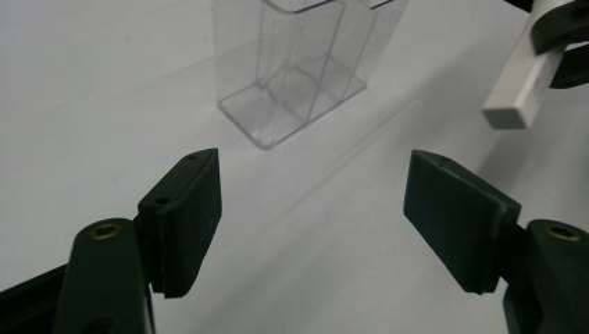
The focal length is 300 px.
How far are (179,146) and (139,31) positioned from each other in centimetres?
13.2

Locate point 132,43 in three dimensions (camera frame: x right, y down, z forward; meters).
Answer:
(-0.134, -0.102, 0.249)

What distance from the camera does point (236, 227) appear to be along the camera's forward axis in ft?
0.58

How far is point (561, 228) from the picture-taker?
0.07 metres

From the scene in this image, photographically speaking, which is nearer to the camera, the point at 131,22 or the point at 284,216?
the point at 284,216

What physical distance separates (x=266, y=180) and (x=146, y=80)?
125 mm

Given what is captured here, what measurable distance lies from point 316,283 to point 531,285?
0.12 meters

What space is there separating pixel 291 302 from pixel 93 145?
156 millimetres

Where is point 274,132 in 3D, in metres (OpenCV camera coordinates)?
(-0.012, -0.022, 0.200)

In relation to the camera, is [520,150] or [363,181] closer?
[363,181]

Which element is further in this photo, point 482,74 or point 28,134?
point 482,74

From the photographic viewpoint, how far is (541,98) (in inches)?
6.23

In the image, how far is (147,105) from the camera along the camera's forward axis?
21.7cm

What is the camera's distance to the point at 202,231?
3.43 inches

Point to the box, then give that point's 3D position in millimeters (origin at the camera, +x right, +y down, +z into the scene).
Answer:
(299, 77), at (4, -51, 174)

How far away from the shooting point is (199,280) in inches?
6.21

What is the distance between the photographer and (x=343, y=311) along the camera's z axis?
0.16 metres

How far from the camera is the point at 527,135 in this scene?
0.893ft
